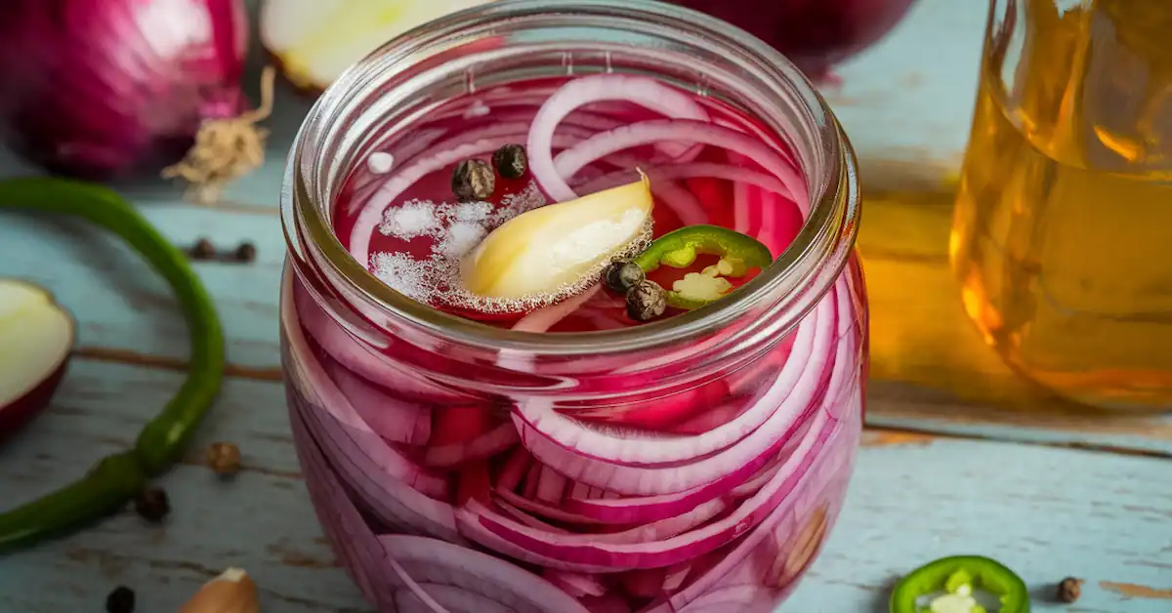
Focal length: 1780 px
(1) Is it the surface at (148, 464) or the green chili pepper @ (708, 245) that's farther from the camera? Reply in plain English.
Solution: Between the surface at (148, 464) and the green chili pepper @ (708, 245), the one lying at greater depth is the surface at (148, 464).
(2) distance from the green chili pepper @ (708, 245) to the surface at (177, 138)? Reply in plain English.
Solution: The straight-line distance between the green chili pepper @ (708, 245) and the surface at (177, 138) is 16.3 centimetres.
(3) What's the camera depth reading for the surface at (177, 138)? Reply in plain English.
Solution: In camera coordinates, the surface at (177, 138) has a depth of 38.1 centimetres.
